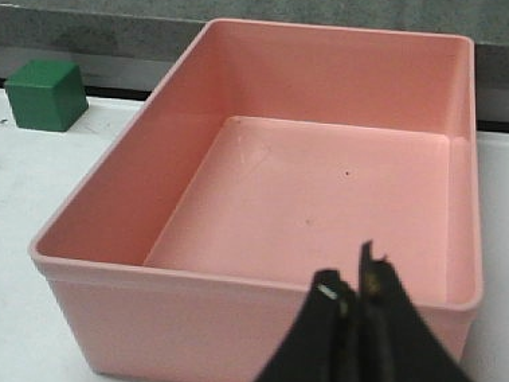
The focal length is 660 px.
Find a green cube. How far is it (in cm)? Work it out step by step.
Position in the image: (44, 90)
Edges: (45, 61), (45, 129)
Apparent size = 129 - 61 = 68 px
Real size ≈ 6.6 cm
Distance = focal length · real size / apparent size = 660 · 6.6 / 68 = 64.1 cm
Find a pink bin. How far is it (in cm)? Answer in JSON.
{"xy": [289, 144], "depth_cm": 60.6}
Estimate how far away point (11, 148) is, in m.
0.606
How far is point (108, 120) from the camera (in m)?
0.647
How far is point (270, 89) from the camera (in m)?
0.626
